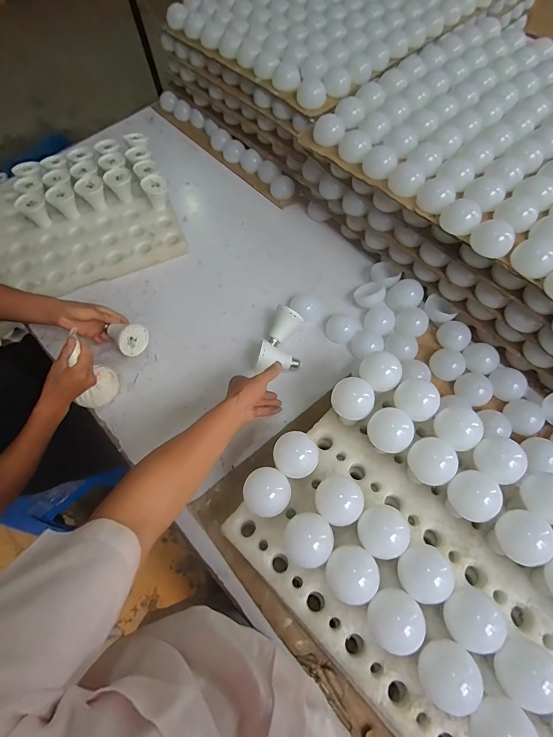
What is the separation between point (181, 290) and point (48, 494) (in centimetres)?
62.0

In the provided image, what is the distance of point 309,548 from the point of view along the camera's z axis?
0.468 metres

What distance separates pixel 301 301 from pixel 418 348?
262 millimetres

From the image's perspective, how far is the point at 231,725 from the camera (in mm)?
289

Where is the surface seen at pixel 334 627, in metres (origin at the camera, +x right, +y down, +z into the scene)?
(0.080, 0.358, 0.500)

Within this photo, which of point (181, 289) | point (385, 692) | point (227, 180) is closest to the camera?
point (385, 692)

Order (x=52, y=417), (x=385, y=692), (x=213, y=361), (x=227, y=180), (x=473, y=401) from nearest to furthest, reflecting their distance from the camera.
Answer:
(x=385, y=692), (x=52, y=417), (x=473, y=401), (x=213, y=361), (x=227, y=180)

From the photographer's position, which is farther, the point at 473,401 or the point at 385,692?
the point at 473,401

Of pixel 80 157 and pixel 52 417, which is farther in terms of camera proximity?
pixel 80 157

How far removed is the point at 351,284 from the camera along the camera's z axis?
828 mm

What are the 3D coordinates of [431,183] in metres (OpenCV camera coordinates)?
(0.287, -0.342, 0.667)

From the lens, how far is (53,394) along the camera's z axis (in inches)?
23.56

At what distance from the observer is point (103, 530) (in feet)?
1.063

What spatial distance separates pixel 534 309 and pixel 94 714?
0.745 metres

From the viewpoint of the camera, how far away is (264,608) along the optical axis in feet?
1.835

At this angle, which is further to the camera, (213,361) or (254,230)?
(254,230)

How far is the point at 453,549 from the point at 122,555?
457 mm

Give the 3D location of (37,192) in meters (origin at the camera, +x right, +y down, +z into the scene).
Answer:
(-0.575, -0.424, 0.870)

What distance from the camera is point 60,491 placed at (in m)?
0.936

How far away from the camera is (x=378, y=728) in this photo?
498 mm

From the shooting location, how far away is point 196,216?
0.958m

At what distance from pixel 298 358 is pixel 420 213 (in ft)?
1.159

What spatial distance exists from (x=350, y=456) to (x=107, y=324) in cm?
53.3
